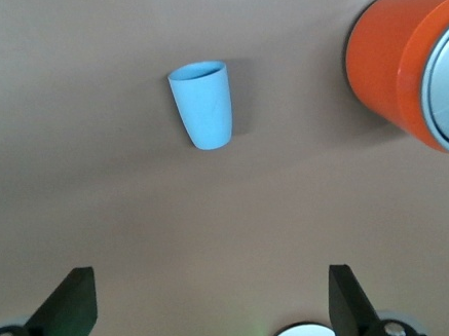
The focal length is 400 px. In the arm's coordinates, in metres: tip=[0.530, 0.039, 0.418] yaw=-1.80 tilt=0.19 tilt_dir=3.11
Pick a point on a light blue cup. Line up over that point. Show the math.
Light blue cup: at (200, 83)
Where the gripper would land: (216, 89)
Gap right in the picture ≈ -0.020 m
Gap up in the picture ≈ 0.010 m
Picture right, in the arm's axes = (cos(yaw), sin(yaw)) = (cos(-1.80), sin(-1.80)) = (-0.227, -0.974)
Picture up, in the arm's axes = (-sin(yaw), cos(yaw)) = (0.974, -0.227)
Move = gap right · picture right + gap up · picture up = -0.020 · (-0.227, -0.974) + 0.010 · (0.974, -0.227) = (0.014, 0.017) m
Target = tip + move = (0.530, 0.039) + (0.014, 0.017) = (0.544, 0.056) m
Distance to move = √(0.014² + 0.017²) = 0.022 m
Already lined up (within 0.02 m)? 0.022 ≥ 0.02, so no
